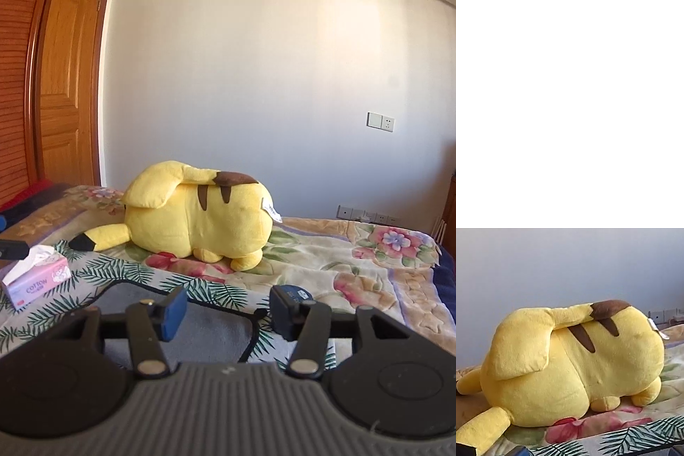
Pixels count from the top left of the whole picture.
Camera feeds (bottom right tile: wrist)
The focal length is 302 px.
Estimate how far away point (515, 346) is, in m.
0.503
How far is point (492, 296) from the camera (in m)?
1.395
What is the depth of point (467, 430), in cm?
48.0
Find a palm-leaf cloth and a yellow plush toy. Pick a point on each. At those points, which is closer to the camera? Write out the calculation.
Palm-leaf cloth: at (639, 437), depth ≈ 49.4 cm
Yellow plush toy: at (574, 364), depth ≈ 56.5 cm
Compare the depths: 49.4 < 56.5
Answer: palm-leaf cloth
